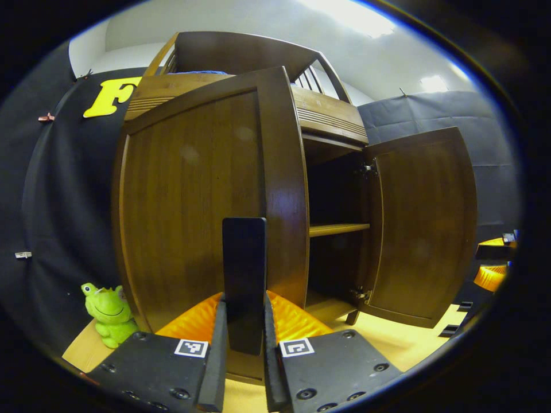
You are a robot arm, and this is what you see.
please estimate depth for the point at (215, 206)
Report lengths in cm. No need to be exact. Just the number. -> 16
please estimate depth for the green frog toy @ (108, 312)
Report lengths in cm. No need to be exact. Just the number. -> 22
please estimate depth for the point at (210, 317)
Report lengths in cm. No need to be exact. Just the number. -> 9
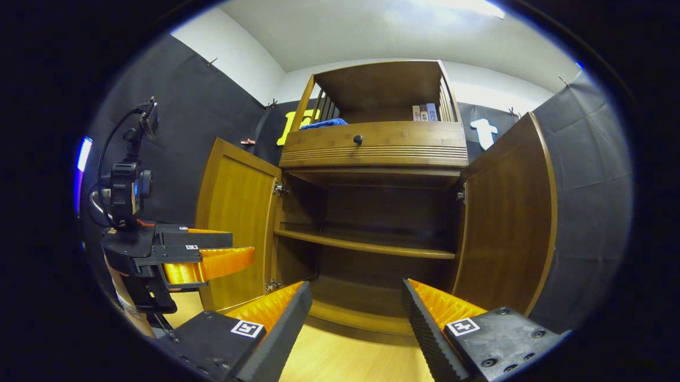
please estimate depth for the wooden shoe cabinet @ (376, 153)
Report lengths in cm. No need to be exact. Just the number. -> 50
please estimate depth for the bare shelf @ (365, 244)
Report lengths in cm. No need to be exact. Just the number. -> 50
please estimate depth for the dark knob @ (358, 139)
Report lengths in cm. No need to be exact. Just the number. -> 52
